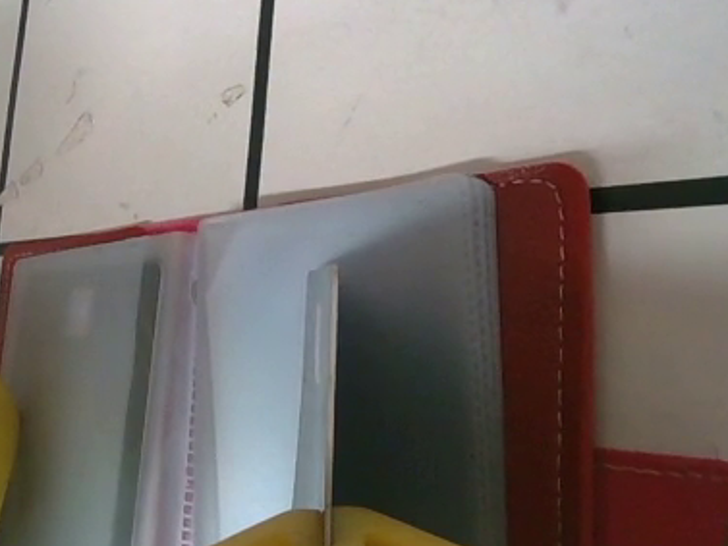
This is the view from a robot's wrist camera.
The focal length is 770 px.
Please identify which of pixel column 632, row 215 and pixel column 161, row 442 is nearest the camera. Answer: pixel column 632, row 215
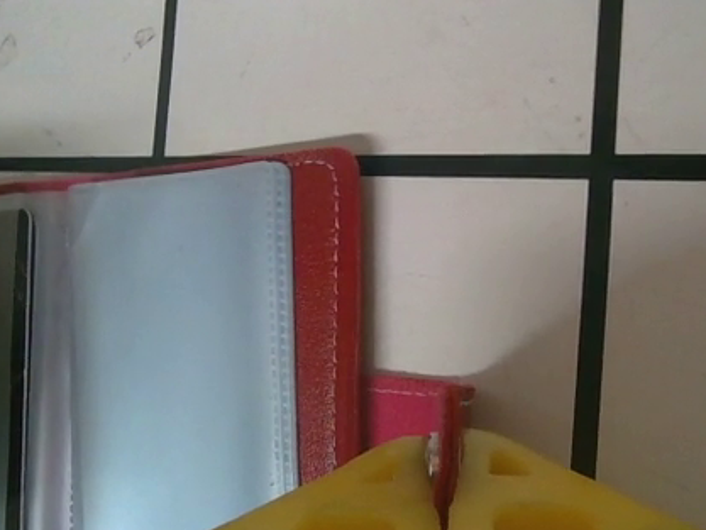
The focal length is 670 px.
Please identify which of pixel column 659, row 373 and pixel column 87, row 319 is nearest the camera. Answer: pixel column 659, row 373
